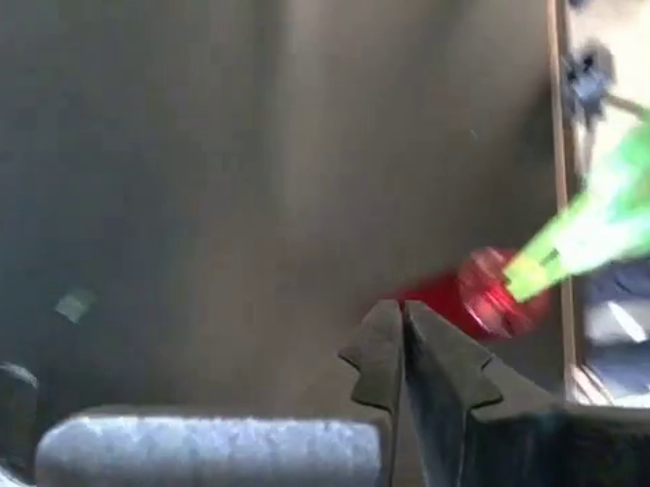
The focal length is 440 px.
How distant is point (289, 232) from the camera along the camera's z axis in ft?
1.145

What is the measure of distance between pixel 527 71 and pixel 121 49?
403mm

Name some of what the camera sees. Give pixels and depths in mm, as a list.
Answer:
- small red vase (490, 292): 237 mm

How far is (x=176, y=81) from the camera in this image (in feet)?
1.180

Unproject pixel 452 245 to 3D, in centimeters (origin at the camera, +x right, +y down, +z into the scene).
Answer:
(11.5, 0.2, 38.5)

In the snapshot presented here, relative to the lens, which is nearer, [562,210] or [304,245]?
[304,245]

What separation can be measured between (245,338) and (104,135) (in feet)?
0.590

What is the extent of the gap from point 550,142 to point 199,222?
36.5 cm

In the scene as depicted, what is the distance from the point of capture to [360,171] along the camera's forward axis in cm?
38.1

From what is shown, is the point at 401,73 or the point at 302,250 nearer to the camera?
the point at 302,250

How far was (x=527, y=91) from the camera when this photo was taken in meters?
0.462

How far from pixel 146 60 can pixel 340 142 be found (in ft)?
0.542

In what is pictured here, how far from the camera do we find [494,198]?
0.411 meters

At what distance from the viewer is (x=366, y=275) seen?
35.6 centimetres

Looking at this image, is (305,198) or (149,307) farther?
(305,198)

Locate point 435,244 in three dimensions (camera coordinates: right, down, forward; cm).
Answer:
(9.8, 0.1, 38.0)

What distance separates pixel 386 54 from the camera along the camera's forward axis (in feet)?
1.390

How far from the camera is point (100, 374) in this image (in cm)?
29.1
